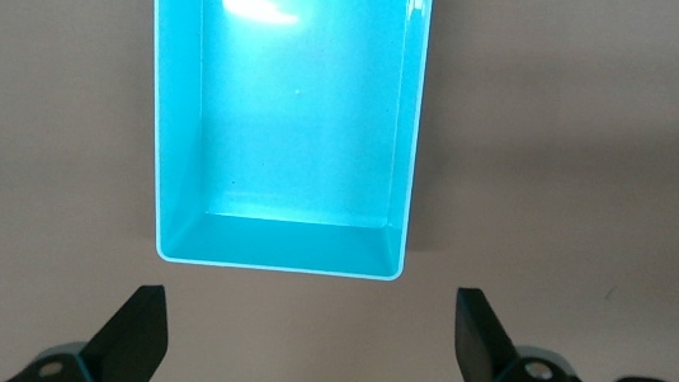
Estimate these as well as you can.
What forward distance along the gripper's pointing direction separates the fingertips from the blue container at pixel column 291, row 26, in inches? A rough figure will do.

15

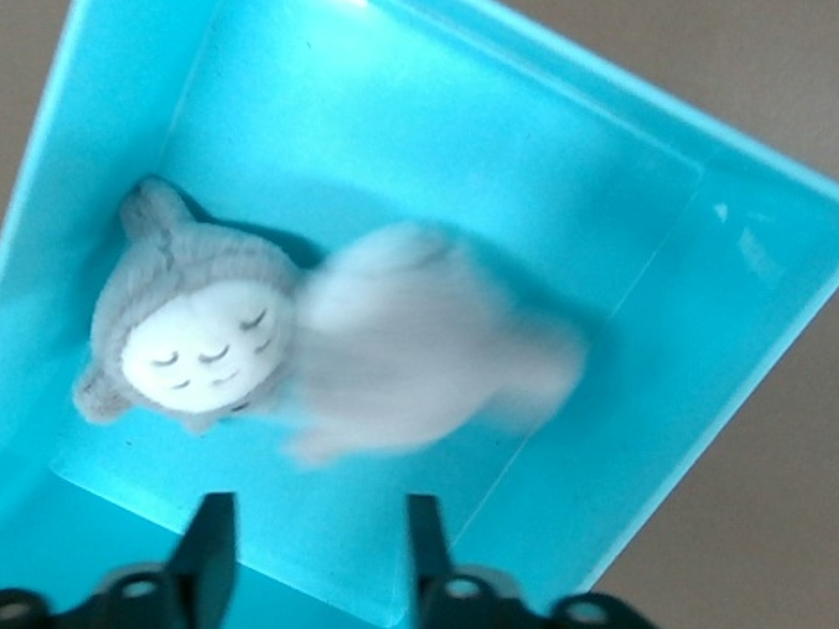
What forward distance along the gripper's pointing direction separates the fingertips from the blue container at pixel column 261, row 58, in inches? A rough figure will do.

6

